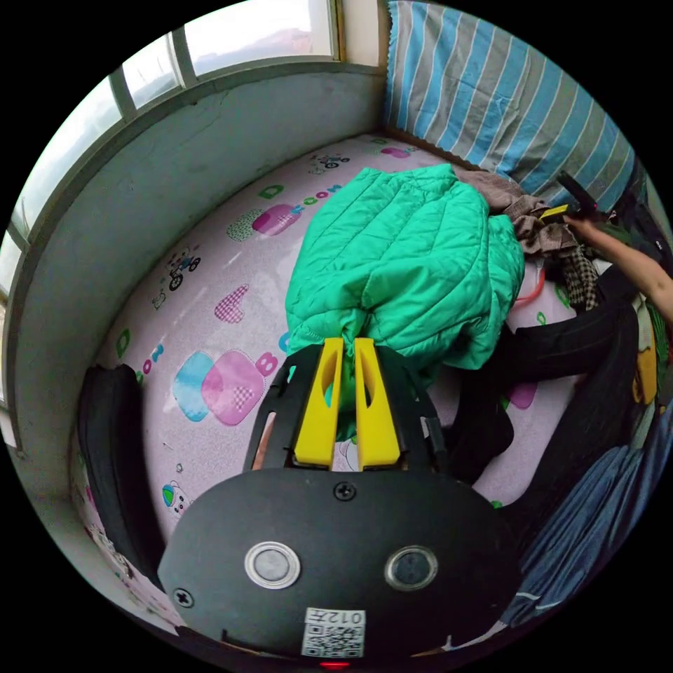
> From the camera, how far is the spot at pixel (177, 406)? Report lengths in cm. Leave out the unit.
31.1
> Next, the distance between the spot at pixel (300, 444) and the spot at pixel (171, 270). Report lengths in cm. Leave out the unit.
65.1
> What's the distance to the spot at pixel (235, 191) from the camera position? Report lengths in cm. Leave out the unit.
51.0
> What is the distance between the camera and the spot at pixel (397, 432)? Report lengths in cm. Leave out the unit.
6.9
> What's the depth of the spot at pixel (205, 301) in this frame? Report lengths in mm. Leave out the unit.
381
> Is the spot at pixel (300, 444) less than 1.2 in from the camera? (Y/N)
N
